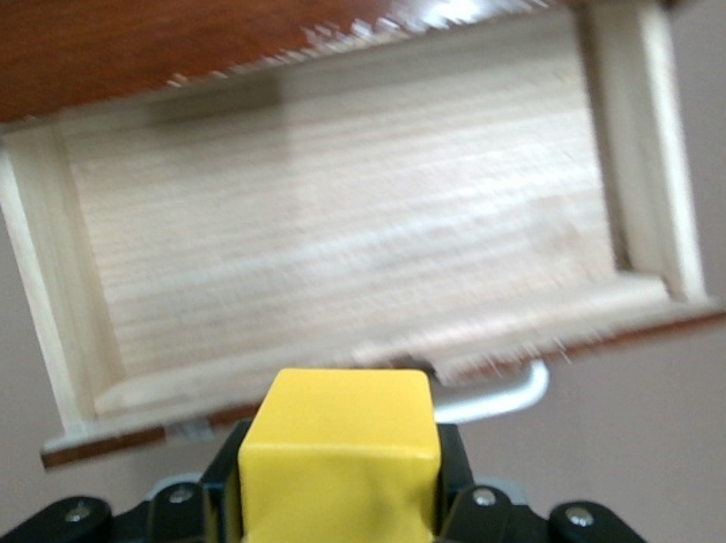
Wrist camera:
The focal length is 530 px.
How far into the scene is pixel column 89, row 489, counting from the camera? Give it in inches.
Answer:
16.9 in
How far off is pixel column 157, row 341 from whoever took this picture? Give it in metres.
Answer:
0.305 m
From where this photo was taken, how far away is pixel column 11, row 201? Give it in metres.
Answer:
0.249 m
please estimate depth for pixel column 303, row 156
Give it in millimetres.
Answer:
294 mm
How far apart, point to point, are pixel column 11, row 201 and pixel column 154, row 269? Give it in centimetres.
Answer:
7.7 cm
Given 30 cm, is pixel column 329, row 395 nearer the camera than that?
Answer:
yes
